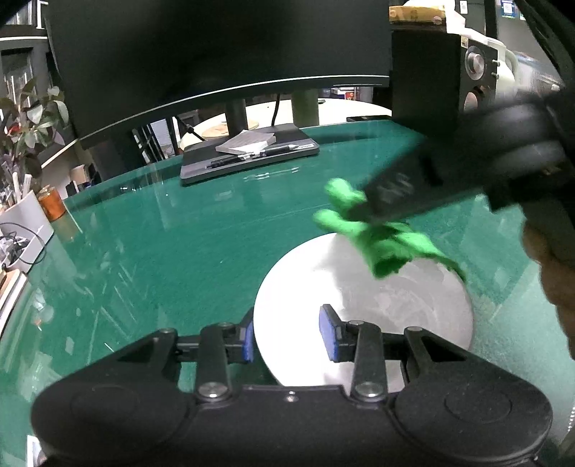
<question>Estimate the distance between the camera and the point at (483, 212).
Options: 0.14m | 0.26m</question>
<answer>0.26m</answer>
<question>Estimate the camera's range to the point at (243, 280).
Options: 0.13m | 0.22m</question>
<answer>0.22m</answer>
<question>Has the point at (217, 78) got more than 0.15m of space between it and the camera?
Options: No | Yes</question>
<answer>Yes</answer>
<question>Which is the far one, the point at (352, 94) or the point at (107, 162)?
Options: the point at (352, 94) | the point at (107, 162)</question>
<answer>the point at (352, 94)</answer>
<question>What depth does the camera see the point at (339, 329) at?
Options: 0.10m | 0.16m | 0.04m | 0.07m</question>
<answer>0.10m</answer>
